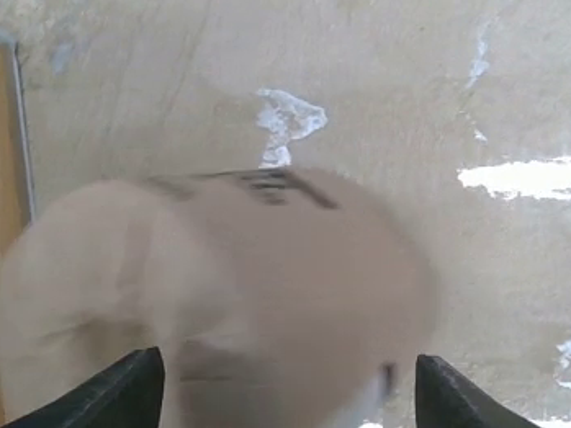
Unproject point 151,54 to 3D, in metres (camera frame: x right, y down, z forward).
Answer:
(-0.060, -0.071, 0.294)

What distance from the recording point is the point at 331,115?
0.273 meters

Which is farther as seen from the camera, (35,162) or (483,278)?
(35,162)

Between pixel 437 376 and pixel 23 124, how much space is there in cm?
25.1

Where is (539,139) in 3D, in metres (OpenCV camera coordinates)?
(0.101, -0.030, 0.251)

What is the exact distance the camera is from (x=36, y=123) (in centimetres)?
30.9

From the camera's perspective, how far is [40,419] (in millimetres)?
100

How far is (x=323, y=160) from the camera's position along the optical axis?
0.274 metres

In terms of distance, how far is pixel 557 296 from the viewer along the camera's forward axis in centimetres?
24.9

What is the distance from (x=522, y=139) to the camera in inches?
9.96

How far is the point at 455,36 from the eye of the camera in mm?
260

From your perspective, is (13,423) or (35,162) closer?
(13,423)

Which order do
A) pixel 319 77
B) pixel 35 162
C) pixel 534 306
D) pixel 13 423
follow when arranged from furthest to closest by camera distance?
pixel 35 162, pixel 319 77, pixel 534 306, pixel 13 423

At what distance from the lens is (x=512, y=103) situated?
0.254 m

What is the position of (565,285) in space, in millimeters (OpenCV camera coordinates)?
(112, 28, 249)

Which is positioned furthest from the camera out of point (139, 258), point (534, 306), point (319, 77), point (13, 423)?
point (319, 77)

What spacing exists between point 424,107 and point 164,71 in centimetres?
11.6

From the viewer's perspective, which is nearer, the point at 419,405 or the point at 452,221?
the point at 419,405

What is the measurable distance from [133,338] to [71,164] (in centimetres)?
16.5

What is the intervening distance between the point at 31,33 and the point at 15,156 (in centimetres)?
5.8

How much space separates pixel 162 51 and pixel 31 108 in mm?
71

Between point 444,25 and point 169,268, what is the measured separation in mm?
167

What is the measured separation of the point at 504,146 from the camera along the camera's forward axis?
0.255 m
